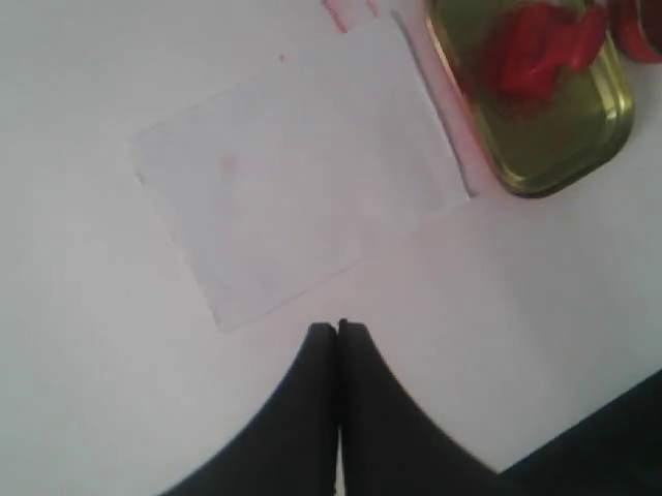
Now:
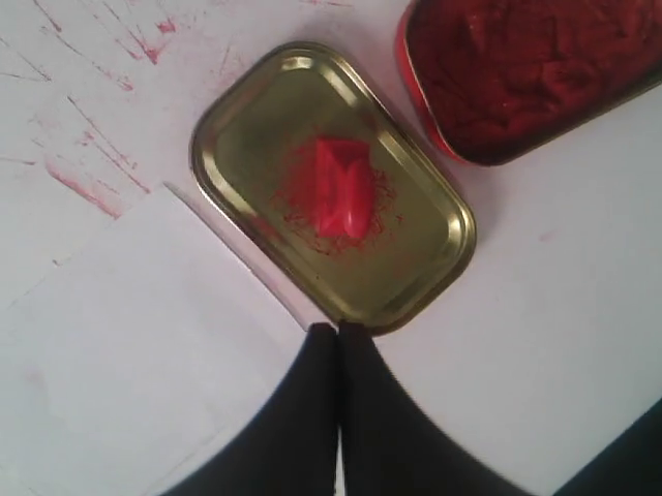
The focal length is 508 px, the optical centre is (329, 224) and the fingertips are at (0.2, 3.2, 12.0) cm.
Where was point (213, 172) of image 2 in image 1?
[439, 11]
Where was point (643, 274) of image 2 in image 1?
out of view
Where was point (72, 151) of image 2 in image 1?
out of view
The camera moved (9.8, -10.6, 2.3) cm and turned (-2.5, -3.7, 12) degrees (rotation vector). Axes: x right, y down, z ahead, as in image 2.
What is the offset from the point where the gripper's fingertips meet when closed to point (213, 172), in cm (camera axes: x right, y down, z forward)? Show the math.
Same point in image 1: (439, 11)
Lens distortion: small
With the camera's turn undone = (439, 11) rotated by (2.5, 3.7, -12) degrees = (425, -41)
Disparity in y = -41 - 172 = -213 px
Pixels from centre = -41 - 224 = -265 px
Depth = (focal length · move down - pixels from centre · move ahead) / disparity = (508 · (-10.6) - (-265) · 2.3) / (-213) = (-5384.8 - (-609.5)) / (-213) = -4775.3 / (-213) = 22.4 cm
Right of the camera = (x - centre x) · depth / focal length = (213 - 329) · 22.4 / 508 = -5.1 cm
Down from the camera = (y - centre y) · depth / focal length = (172 - 224) · 22.4 / 508 = -2.3 cm
Offset = (right, down, depth) - fingertips = (-5.1, -2.3, 22.4) - (0.2, 3.2, 12.0) = (-5.3, -5.5, 10.4) cm
Would closing now pinch that exact spot? no
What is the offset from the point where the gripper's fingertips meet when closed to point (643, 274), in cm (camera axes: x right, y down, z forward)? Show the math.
Same point in image 1: out of view, so can't triangulate
Depth ≈ 27.7 cm
Right of the camera ≈ 16.9 cm
Down from the camera ≈ 2.7 cm
Offset = (right, down, depth) - fingertips = (16.9, 2.7, 27.7) - (0.2, 3.2, 12.0) = (16.7, -0.5, 15.7) cm
Would closing now pinch that exact spot? no
